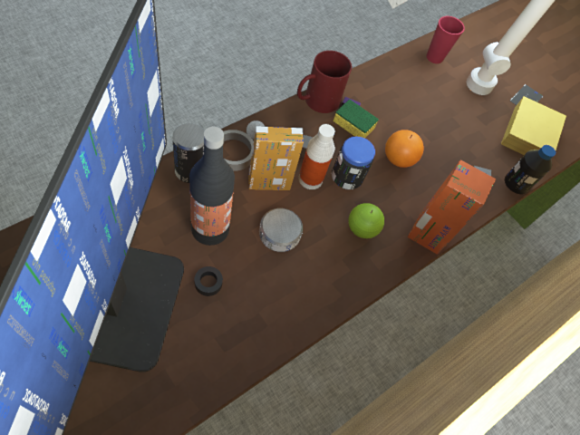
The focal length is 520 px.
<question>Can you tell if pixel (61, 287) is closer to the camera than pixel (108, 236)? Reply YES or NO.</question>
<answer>YES</answer>
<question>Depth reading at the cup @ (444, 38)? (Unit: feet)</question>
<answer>4.2</answer>
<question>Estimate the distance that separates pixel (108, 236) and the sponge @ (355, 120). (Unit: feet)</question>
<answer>2.2</answer>
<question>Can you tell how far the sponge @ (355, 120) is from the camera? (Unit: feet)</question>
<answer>3.9</answer>
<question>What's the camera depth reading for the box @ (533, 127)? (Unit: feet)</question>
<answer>4.1</answer>
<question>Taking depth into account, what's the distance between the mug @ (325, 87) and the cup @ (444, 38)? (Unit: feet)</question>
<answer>1.2</answer>
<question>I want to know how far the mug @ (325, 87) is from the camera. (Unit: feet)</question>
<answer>3.8</answer>
